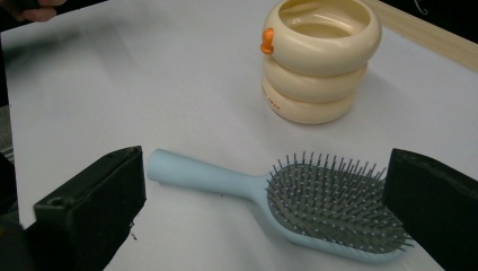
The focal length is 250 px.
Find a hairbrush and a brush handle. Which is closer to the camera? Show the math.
Hairbrush: pixel (317, 194), depth ~ 19.2 cm
Brush handle: pixel (175, 169), depth ~ 22.2 cm
Depths: 19.2 < 22.2
Closer: hairbrush
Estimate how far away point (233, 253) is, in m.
0.197
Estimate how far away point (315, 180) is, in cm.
20.0
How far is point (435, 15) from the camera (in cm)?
134.5
